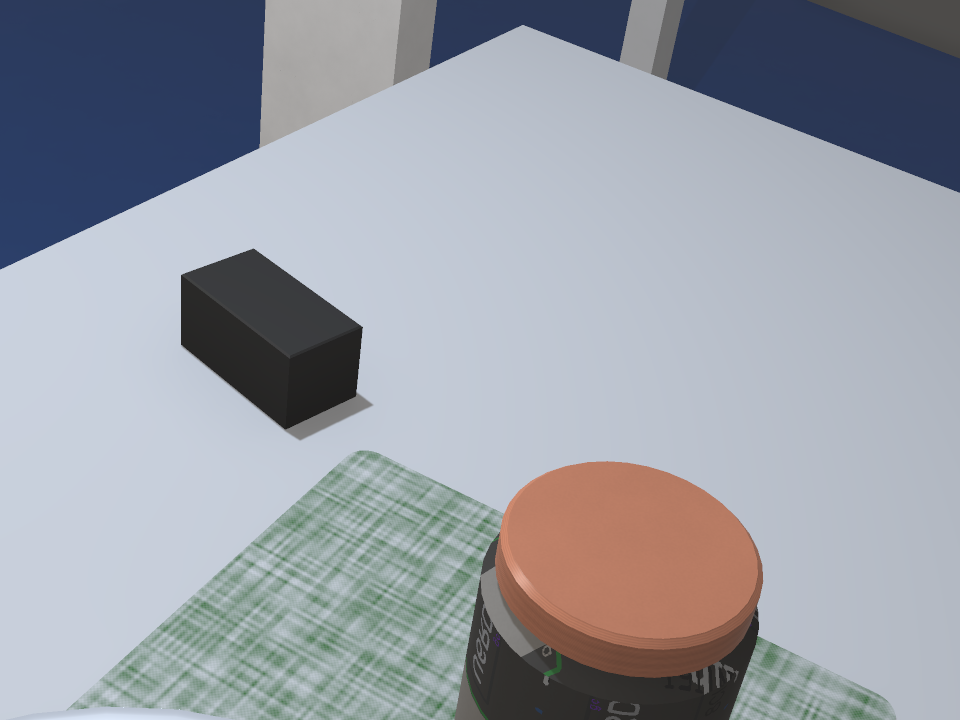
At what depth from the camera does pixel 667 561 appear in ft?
1.270

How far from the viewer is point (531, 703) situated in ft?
1.255

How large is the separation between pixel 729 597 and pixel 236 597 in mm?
203

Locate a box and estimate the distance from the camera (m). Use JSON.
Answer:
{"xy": [270, 337], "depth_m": 0.572}

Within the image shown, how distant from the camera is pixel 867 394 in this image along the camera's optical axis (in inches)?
26.18

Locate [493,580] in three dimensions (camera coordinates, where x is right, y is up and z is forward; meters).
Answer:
(0.004, -0.063, 0.396)

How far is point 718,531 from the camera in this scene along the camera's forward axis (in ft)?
1.313

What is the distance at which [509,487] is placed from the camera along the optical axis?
575 millimetres

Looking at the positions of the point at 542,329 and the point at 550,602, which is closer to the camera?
the point at 550,602

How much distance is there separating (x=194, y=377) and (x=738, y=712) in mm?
274

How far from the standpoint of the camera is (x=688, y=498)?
0.411m

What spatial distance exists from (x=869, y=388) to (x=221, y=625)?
1.124ft

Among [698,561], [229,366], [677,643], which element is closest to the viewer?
[677,643]

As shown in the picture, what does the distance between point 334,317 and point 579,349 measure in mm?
134

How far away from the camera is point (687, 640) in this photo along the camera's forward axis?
1.196ft

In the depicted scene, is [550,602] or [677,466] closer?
[550,602]

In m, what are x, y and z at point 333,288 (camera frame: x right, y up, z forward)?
(-0.072, 0.035, 0.679)

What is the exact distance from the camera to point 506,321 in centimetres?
67.5
